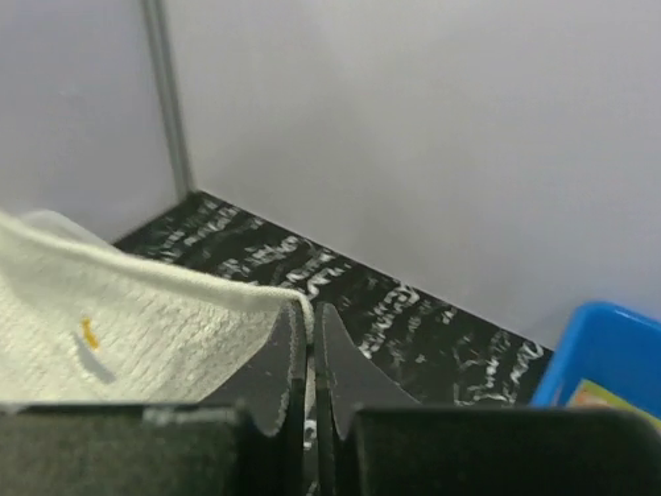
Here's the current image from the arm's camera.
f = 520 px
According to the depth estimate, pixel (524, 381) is 73.5 centimeters from the camera.
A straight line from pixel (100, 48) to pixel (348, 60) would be 43.0 centimeters long.
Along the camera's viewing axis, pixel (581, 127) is 59.0 centimeters out.
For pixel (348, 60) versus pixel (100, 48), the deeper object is pixel (100, 48).
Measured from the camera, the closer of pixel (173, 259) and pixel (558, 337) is pixel (558, 337).
